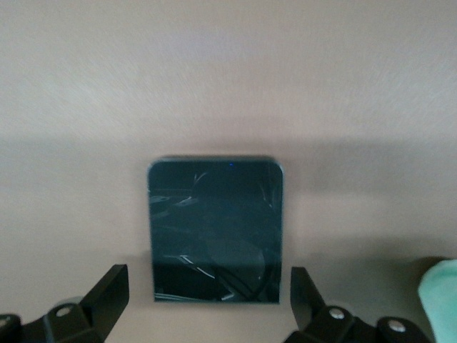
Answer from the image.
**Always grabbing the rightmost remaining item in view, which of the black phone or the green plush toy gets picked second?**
The black phone

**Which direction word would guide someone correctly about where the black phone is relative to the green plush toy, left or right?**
Left

